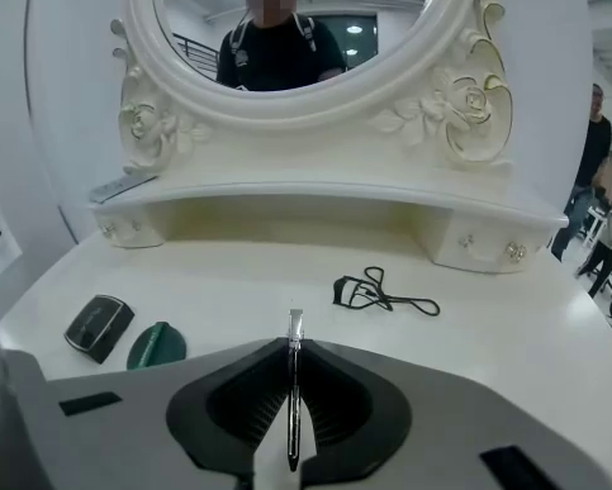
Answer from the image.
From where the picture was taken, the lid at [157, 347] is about 12 centimetres away.
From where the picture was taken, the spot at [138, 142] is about 26 centimetres away.
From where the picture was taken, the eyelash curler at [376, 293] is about 18 centimetres away.
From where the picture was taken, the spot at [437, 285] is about 18 centimetres away.
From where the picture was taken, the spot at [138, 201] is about 19 centimetres away.
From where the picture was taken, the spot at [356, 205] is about 28 centimetres away.
